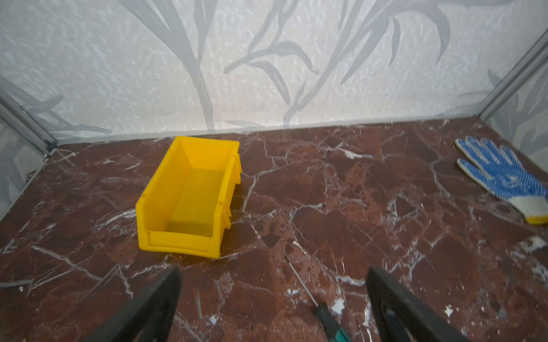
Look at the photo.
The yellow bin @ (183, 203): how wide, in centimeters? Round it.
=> 13 cm, roughly.
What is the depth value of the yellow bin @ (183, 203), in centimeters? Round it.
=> The camera is 36 cm from the yellow bin @ (183, 203).
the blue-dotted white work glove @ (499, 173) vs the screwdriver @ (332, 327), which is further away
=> The blue-dotted white work glove is farther.
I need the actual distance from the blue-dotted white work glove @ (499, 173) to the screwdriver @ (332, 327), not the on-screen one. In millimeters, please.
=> About 491 mm apart.
